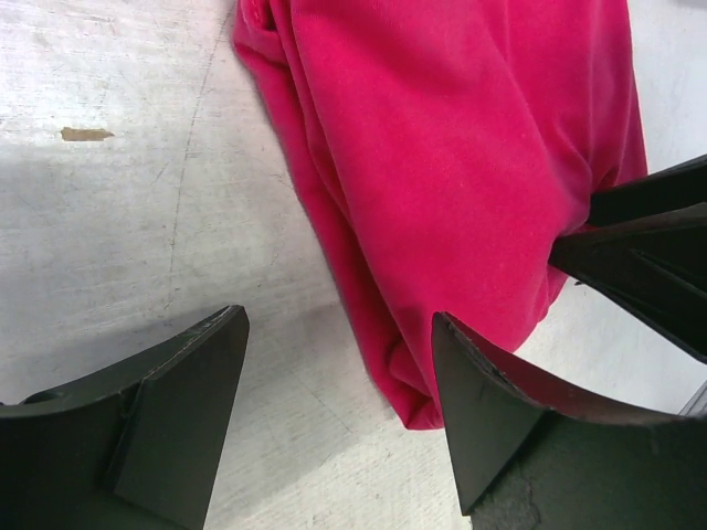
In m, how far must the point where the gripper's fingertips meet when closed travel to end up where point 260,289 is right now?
0.031

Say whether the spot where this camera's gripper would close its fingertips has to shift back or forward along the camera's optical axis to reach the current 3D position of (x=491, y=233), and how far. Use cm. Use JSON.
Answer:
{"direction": "forward", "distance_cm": 2.3}

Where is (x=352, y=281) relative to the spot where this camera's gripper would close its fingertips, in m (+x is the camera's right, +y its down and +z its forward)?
(0.006, -0.013, 0.028)

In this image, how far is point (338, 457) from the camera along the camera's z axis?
0.630ft

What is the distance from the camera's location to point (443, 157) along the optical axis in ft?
0.512

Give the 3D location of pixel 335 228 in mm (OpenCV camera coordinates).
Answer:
(-6, -16, 169)

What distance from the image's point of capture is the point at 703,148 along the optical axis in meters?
0.464

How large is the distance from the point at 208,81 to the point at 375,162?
5.9 cm

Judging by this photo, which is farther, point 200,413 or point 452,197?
point 452,197

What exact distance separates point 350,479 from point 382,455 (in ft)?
0.066

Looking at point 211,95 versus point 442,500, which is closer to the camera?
point 211,95

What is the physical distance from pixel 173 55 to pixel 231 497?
6.03 inches

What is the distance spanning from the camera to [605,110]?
23.1cm

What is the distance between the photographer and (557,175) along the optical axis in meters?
0.205

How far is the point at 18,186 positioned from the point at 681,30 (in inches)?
19.85

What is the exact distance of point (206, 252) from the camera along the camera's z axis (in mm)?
144

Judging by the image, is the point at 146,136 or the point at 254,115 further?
the point at 254,115

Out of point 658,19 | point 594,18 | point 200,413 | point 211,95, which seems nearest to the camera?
point 200,413

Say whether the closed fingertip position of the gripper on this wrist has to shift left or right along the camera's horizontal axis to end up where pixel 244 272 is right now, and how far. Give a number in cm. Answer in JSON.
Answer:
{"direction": "left", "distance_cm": 3.3}

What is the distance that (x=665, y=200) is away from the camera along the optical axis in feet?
0.747

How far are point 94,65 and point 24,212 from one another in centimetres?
4.4

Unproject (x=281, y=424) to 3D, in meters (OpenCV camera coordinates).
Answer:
(-0.028, 0.061, 0.171)

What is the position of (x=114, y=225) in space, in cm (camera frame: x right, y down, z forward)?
(-6.9, -1.3, 12.6)

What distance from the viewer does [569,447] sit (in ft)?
0.178

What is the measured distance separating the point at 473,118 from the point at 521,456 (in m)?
0.130

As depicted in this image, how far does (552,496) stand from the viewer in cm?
6.2

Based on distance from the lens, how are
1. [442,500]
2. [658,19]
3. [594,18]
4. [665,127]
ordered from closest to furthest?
[594,18] → [442,500] → [658,19] → [665,127]
